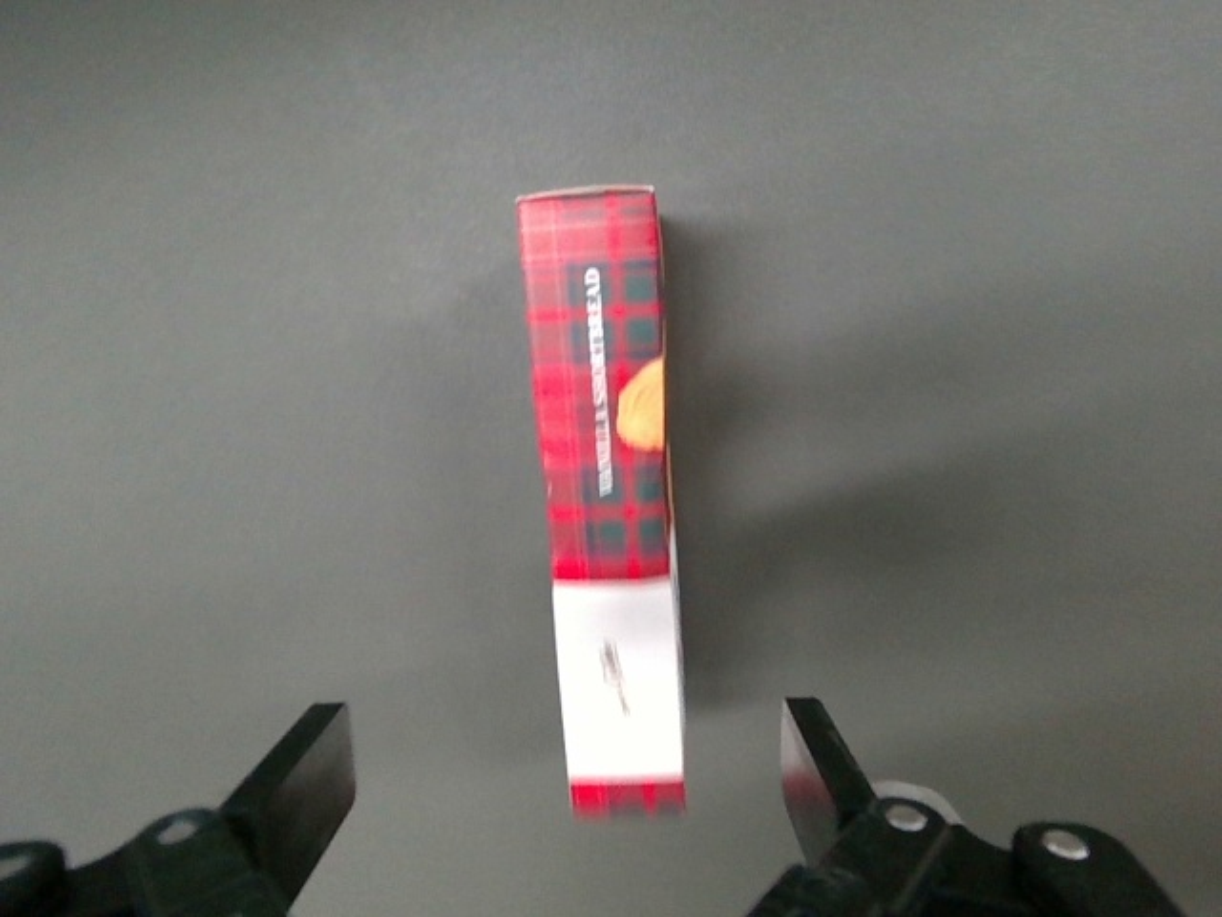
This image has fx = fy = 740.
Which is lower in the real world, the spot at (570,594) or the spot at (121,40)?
the spot at (121,40)
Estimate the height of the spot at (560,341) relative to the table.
4.1 inches
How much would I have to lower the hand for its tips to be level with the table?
7.1 inches
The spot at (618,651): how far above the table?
4.0 inches
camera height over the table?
12.8 inches
